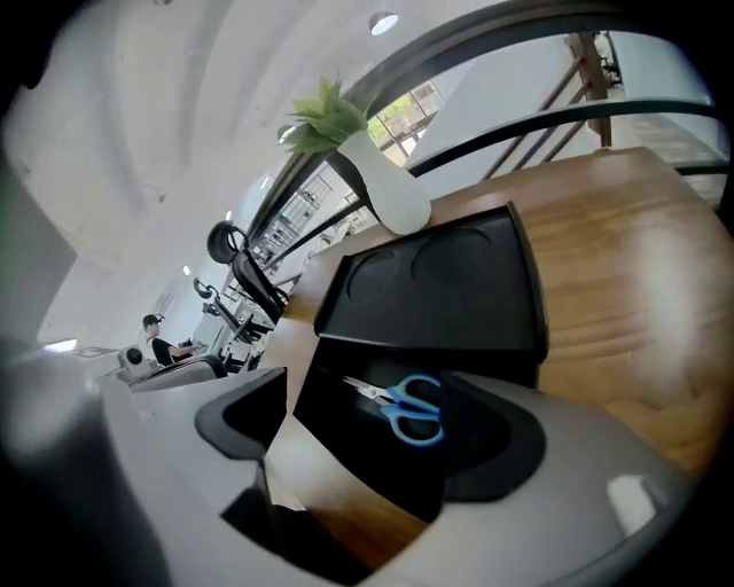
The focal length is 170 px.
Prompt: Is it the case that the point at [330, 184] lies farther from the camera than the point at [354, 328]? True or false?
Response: True

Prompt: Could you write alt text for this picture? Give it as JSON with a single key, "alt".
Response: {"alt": "Wide-angle view past a gripper's jaws of scissors, a black tray and a potted plant on a wooden table, with office chairs and a seated person in the background"}

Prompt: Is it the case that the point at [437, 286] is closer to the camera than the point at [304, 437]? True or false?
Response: True

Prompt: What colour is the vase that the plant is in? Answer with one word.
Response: White

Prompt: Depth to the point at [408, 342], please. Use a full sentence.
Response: The point at [408, 342] appears at a camera distance of 14.9 cm.

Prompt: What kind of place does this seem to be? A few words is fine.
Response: A bright, open indoor workspace

